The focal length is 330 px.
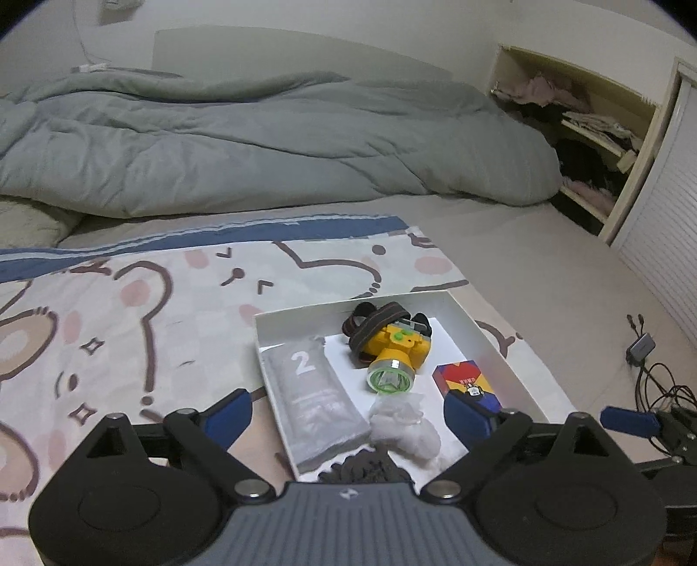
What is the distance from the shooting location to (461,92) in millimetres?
956

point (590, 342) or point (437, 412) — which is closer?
point (437, 412)

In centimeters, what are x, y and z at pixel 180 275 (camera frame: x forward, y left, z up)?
(40.0, 22.8, 5.6)

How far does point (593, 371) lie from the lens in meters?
0.46

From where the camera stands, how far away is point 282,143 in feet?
1.98

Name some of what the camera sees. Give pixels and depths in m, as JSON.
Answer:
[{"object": "grey duvet", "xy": [262, 144], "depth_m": 0.588}, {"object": "white crumpled wad", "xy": [405, 420], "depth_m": 0.296}, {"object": "shallow white box", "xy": [305, 311], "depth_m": 0.366}, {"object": "cartoon-bear sheet", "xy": [131, 305], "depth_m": 0.356}, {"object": "grey packet", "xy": [312, 392], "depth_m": 0.314}, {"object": "yellow headlamp", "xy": [394, 353], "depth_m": 0.340}]

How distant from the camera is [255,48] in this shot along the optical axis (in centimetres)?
74.6

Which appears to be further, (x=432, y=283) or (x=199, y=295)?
(x=432, y=283)

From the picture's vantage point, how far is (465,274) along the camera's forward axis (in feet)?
1.91

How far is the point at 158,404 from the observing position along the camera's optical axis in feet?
0.94

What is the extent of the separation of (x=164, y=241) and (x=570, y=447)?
21.70 inches

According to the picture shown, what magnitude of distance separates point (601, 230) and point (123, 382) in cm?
138.1

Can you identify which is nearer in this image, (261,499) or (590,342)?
(261,499)

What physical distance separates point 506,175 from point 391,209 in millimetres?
478

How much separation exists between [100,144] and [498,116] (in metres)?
1.32

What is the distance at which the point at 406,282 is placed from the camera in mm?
510

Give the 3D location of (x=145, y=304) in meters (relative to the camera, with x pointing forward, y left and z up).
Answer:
(0.362, 0.261, 0.016)

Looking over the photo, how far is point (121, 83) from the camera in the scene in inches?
19.26
